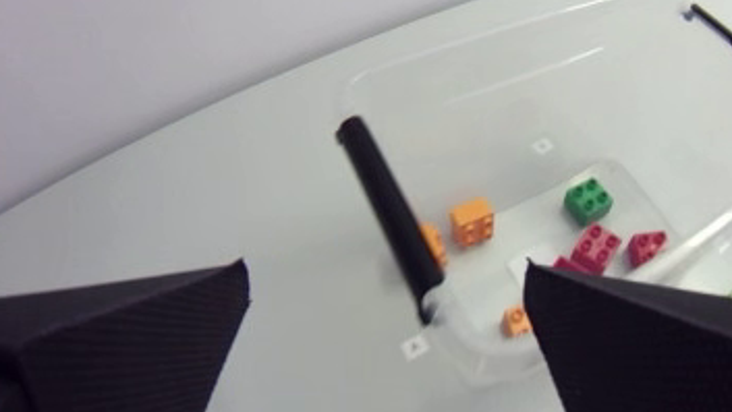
<question>Is it the case that the point at column 187, row 73 is closer to the camera than the point at column 142, row 299?</question>
<answer>no</answer>
<question>I want to know how far the point at column 222, row 46 is from the camera. Measure in inches. Digits only.</question>
<answer>20.4</answer>
<question>For the log: distance between the point at column 222, row 46 and the point at column 142, row 299? Measure in inches. Digits only.</question>
<answer>20.2</answer>
